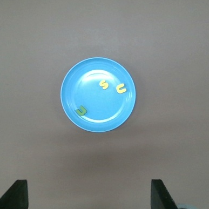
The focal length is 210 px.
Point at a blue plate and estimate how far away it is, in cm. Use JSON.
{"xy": [101, 118], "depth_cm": 57.5}
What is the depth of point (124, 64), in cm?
56.7
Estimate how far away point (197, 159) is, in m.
0.59
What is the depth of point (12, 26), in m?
0.57
